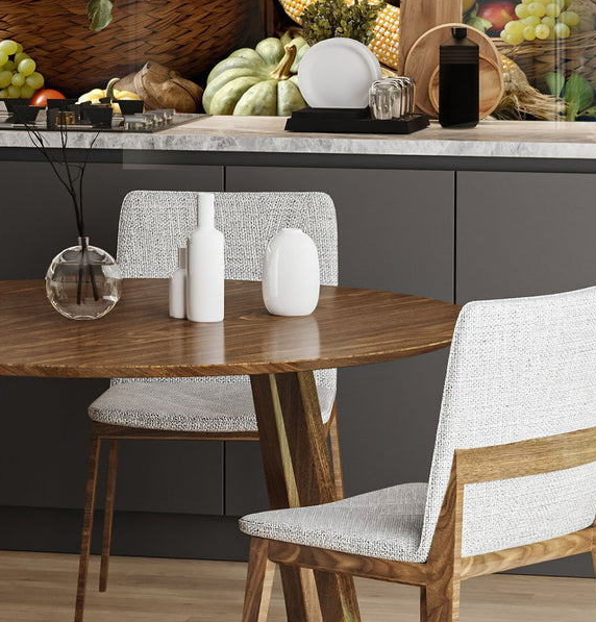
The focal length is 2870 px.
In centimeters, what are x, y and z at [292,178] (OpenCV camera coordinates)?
(-1, -30, 657)

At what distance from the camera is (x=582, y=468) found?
171 inches

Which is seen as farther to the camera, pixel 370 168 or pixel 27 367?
pixel 370 168

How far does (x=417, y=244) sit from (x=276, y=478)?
1.55 m

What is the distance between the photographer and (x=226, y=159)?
665cm

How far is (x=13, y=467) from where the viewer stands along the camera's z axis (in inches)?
268

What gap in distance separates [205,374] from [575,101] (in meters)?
3.39

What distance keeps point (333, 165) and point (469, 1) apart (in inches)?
41.7

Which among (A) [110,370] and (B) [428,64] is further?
(B) [428,64]

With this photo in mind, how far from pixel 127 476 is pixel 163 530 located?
173 mm

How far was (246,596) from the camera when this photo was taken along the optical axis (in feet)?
14.2

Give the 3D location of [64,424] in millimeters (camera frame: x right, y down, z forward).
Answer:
(-552, 268, 6757)

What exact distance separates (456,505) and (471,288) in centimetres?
251

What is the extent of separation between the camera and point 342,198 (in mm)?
6524

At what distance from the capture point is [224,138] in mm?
6614

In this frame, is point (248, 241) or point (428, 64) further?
point (428, 64)

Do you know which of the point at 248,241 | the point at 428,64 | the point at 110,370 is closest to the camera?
the point at 110,370

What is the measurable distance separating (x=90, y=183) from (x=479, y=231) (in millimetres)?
940

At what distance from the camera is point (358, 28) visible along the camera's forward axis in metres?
7.40

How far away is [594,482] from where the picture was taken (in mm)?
4417

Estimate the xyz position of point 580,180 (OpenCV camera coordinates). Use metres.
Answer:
(0.63, -0.29, 6.38)

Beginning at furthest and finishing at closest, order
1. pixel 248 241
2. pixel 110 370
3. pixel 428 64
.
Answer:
1. pixel 428 64
2. pixel 248 241
3. pixel 110 370

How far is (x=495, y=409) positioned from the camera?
4044mm
